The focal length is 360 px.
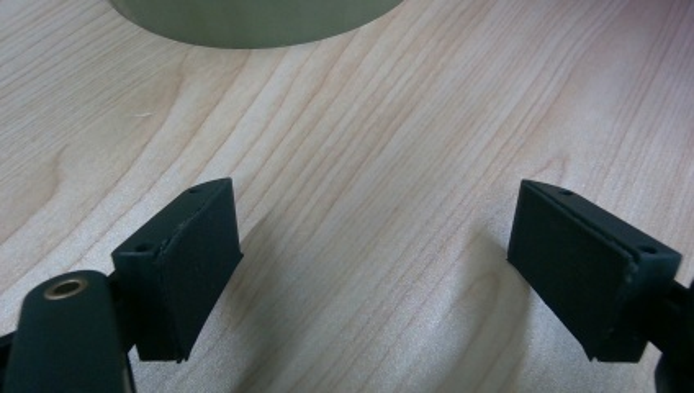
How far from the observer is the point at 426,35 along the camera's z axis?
0.141 metres

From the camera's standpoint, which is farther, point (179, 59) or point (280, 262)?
point (179, 59)

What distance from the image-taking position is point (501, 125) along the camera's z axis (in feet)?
0.399

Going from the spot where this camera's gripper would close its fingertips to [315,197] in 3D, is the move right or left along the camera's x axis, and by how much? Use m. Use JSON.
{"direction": "left", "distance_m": 0.019}

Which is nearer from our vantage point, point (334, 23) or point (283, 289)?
point (283, 289)

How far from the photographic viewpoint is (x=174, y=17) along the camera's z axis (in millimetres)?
129

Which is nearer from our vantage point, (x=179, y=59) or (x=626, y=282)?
(x=626, y=282)

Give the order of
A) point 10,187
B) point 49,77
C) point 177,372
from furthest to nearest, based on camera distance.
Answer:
1. point 49,77
2. point 10,187
3. point 177,372

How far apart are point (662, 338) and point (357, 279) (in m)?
0.063

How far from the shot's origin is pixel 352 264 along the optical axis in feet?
0.328

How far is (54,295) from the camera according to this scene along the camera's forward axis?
58 millimetres

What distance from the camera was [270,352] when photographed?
0.294 ft

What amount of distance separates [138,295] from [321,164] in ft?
0.216

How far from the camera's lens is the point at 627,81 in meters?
0.131

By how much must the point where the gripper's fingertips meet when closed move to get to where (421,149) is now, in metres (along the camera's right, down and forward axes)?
(0.015, -0.023, 0.003)

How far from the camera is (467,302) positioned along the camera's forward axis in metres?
0.096

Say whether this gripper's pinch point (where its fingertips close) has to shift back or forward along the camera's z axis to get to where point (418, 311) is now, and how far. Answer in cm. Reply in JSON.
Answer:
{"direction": "back", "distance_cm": 1.9}

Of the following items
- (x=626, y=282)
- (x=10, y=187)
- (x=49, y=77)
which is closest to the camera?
(x=626, y=282)

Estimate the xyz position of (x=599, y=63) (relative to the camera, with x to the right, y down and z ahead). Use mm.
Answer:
(97, -51, 135)

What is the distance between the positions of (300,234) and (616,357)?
3.03 inches

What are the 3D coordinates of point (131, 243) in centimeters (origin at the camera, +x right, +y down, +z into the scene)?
(-3.8, 0.8, 6.2)

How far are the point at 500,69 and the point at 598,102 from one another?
0.036 m

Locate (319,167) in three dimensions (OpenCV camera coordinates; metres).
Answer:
(-0.009, -0.009, 0.114)

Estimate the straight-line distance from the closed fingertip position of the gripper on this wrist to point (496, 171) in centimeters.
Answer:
4.1

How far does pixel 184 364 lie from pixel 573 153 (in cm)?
13.2

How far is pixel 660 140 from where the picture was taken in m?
0.120
